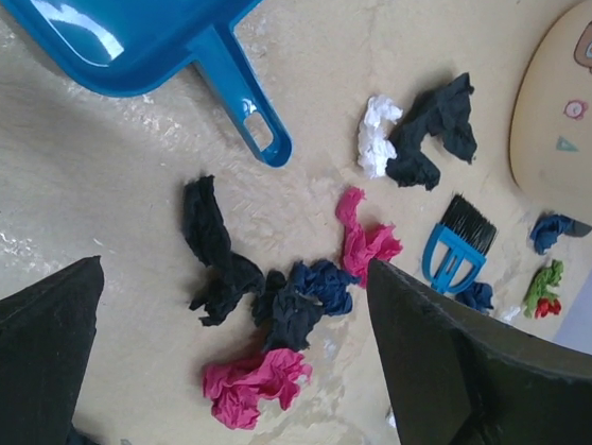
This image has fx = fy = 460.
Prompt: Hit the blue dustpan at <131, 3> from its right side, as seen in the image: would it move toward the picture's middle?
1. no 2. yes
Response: 1

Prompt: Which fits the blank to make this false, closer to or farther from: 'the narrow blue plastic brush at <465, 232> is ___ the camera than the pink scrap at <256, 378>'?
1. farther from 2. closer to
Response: 2

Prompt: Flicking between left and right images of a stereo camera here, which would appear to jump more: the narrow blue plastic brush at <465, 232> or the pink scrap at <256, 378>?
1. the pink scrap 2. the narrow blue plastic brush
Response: 1

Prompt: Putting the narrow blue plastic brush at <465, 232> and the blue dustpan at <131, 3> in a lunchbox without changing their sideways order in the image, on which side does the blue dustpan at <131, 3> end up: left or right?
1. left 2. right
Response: 1

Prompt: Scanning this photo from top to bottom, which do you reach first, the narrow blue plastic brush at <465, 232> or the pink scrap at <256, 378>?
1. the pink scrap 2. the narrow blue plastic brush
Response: 2

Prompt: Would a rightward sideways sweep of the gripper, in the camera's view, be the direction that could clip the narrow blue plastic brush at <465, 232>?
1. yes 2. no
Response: 1

